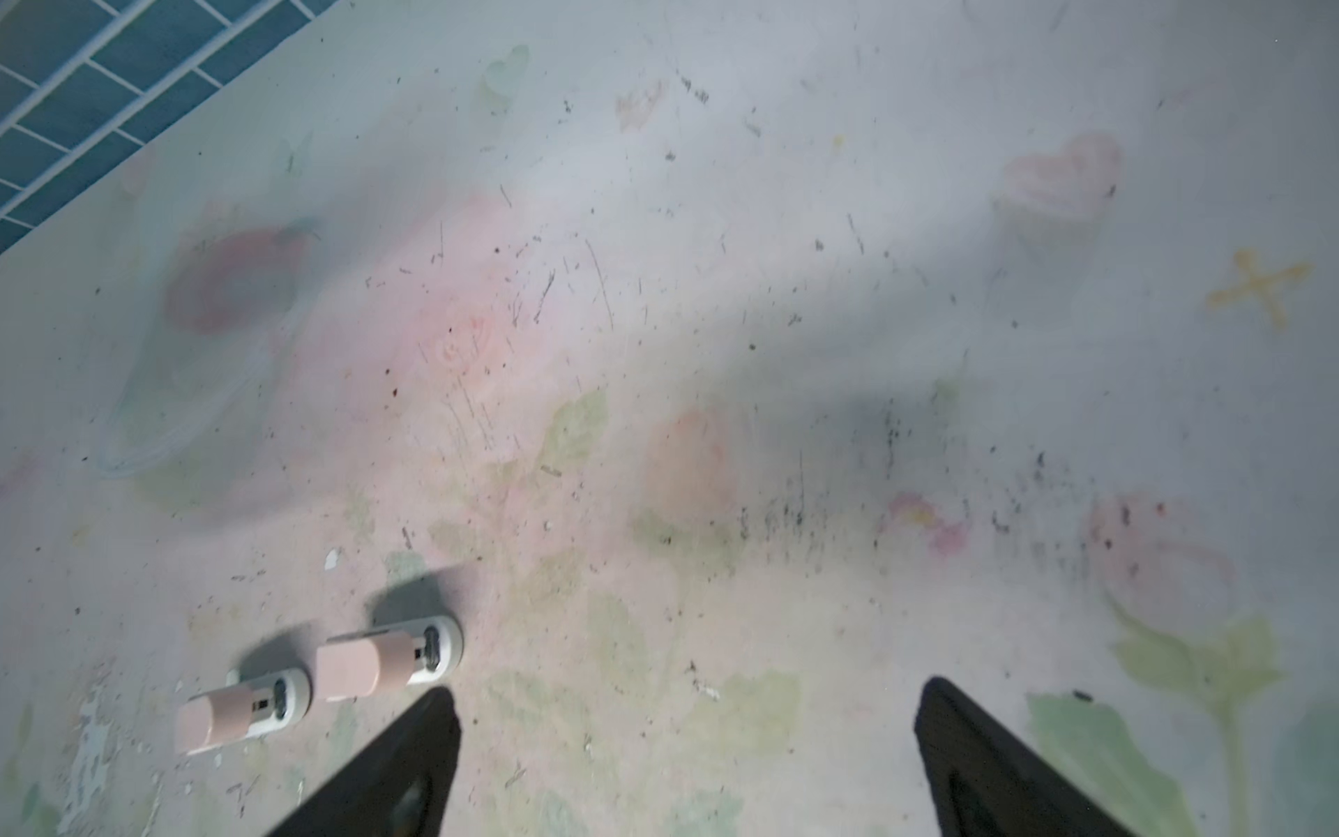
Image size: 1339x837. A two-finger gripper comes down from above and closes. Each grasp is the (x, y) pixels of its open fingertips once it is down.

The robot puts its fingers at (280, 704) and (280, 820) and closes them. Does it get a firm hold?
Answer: No

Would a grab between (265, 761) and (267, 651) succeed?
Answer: Yes

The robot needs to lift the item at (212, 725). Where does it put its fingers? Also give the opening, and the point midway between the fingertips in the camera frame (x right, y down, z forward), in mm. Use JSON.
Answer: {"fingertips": [[271, 654], [271, 754]], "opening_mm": 47, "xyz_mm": [-222, 133, 254]}

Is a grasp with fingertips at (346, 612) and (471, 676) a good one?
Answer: Yes

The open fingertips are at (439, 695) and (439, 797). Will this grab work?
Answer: No

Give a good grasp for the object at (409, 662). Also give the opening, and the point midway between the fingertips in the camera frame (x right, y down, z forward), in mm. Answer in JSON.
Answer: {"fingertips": [[405, 596], [407, 707]], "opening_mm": 48, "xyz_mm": [-134, 97, 229]}

